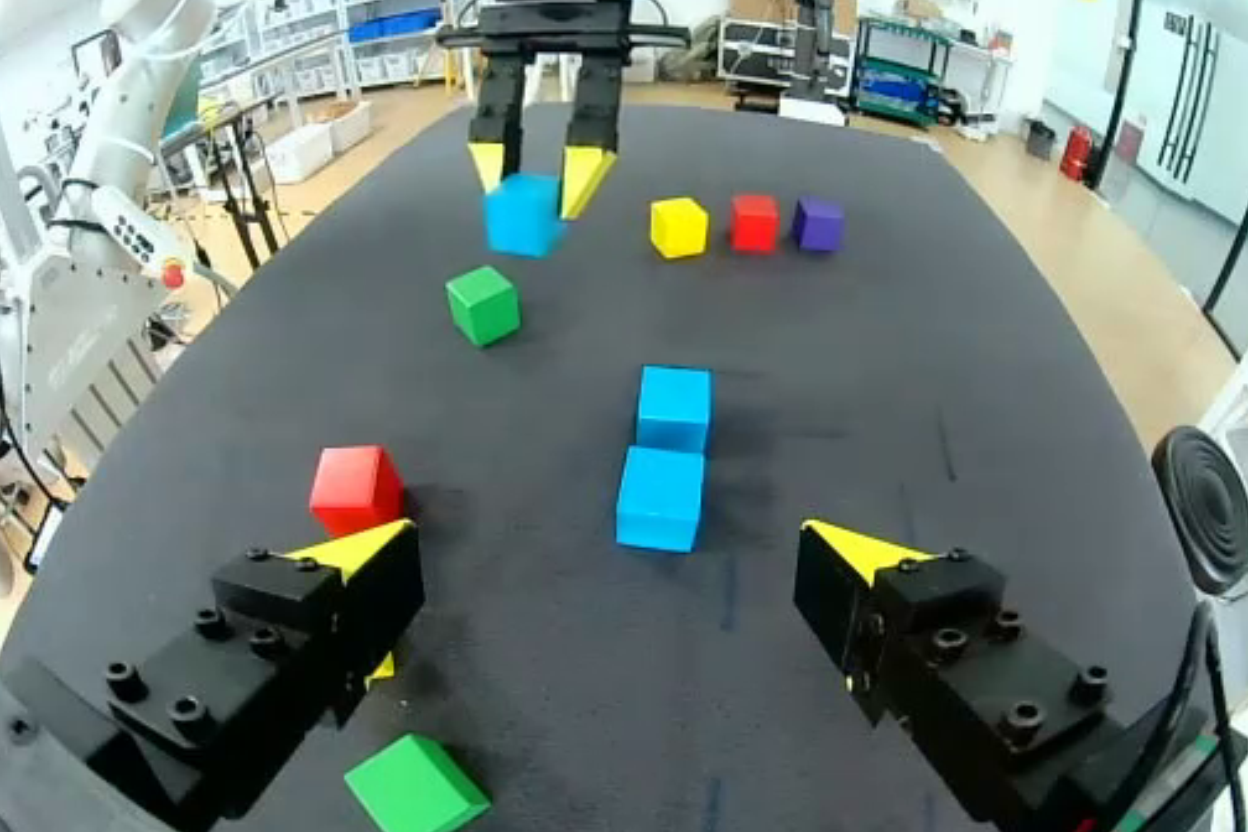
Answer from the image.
Switching sharp focus from the green cube at 481,295 to the red cube at 355,498, should the focus distance move farther or nearer?
nearer
To reach the red cube at 355,498 from the image centre, should the gripper move away from or towards the image's right edge?
away from
In the horizontal range covered by the red cube at 355,498 and the yellow cube at 679,226, is the red cube at 355,498 at the left or right end?
left
Scanning the photo from top to bottom, which of the green cube at 481,295 or the red cube at 355,498 would you reach first?
the green cube
With equal real widths, which would appear wider in the image: the red cube at 355,498 or the green cube at 481,295?
the red cube
